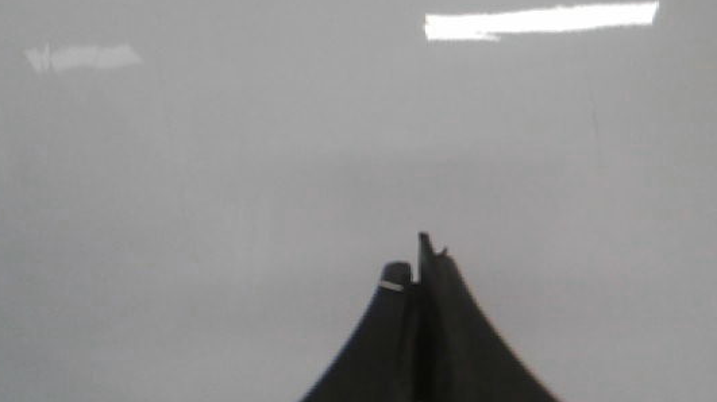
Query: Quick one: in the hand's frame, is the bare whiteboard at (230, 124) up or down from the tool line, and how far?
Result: down 53 millimetres
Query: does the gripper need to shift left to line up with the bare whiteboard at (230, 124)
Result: yes
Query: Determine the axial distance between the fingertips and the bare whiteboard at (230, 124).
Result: approximately 238 millimetres
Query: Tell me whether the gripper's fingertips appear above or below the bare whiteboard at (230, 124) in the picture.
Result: below
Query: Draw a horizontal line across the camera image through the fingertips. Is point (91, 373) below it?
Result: yes
